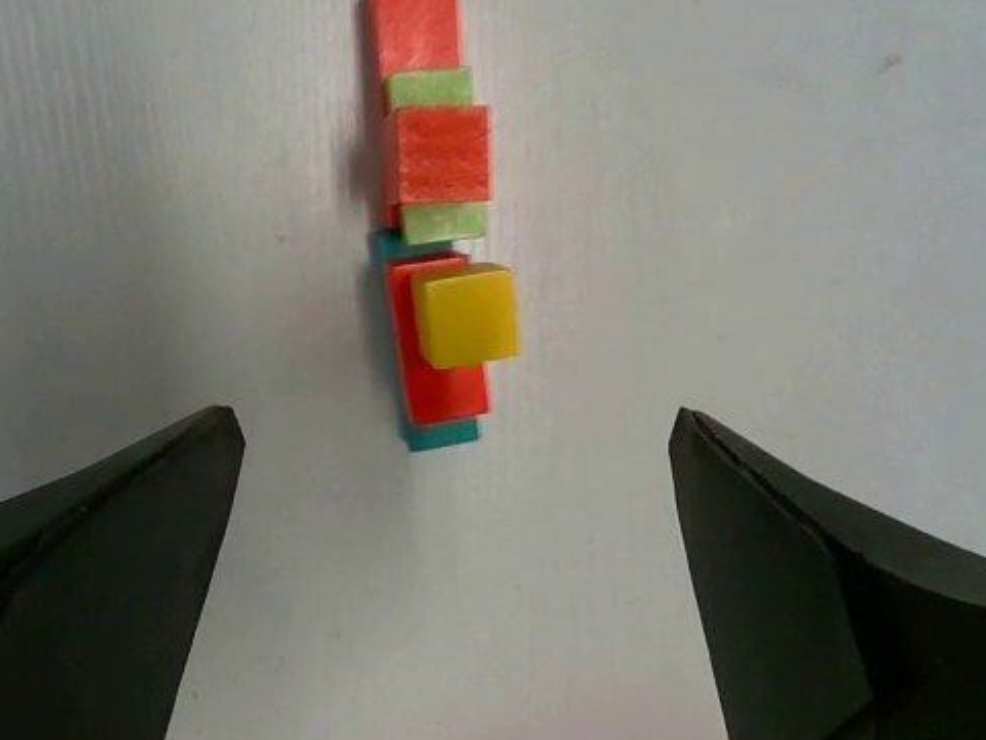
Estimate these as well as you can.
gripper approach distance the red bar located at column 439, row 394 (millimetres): 62
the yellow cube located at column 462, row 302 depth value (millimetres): 219
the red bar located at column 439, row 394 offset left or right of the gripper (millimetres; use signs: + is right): -9
